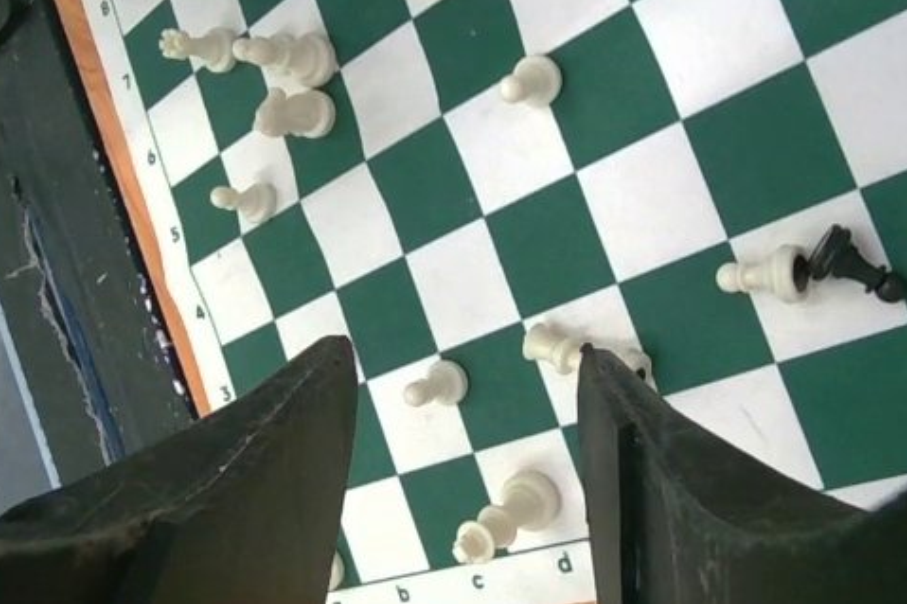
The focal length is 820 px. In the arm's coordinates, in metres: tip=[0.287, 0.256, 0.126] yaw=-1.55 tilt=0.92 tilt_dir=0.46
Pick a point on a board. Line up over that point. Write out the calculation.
Board: at (796, 6)
Spot straight below the gripper: (658, 297)
Gap right in the image: about 0.039 m
Gap up in the image: about 0.079 m
Image right, in the arm's axes = (cos(yaw), sin(yaw)) = (cos(-1.55), sin(-1.55)) = (0.021, -1.000)
Image up, in the arm's axes = (-sin(yaw), cos(yaw)) = (1.000, 0.021)
Move = gap right * image right + gap up * image up = 0.039 * (0.021, -1.000) + 0.079 * (1.000, 0.021) = (0.080, -0.037) m
Target = tip + move = (0.287, 0.256) + (0.080, -0.037) = (0.367, 0.219) m
Length of the move = sqrt(0.080^2 + (-0.037)^2) = 0.088 m
Already lined up (within 0.02 m)? 0.088 >= 0.02, so no
